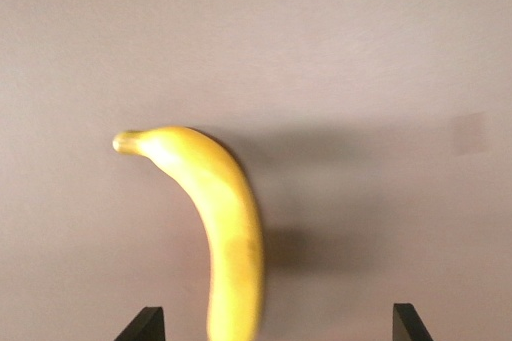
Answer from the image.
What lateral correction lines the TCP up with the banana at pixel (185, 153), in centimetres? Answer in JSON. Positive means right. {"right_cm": -7.3}
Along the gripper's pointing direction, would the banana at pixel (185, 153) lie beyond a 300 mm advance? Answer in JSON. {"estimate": false}
